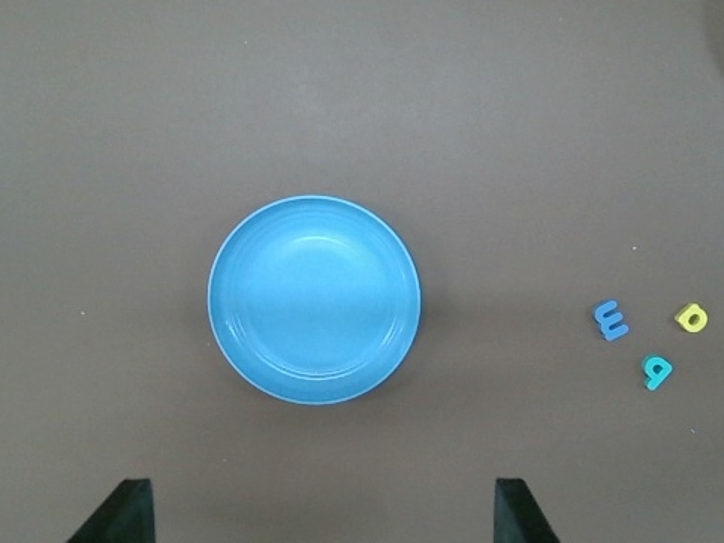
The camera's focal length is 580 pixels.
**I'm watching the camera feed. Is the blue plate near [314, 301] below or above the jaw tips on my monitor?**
above

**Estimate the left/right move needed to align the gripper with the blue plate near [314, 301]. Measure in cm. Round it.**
left by 4 cm

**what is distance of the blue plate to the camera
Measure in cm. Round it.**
56 cm

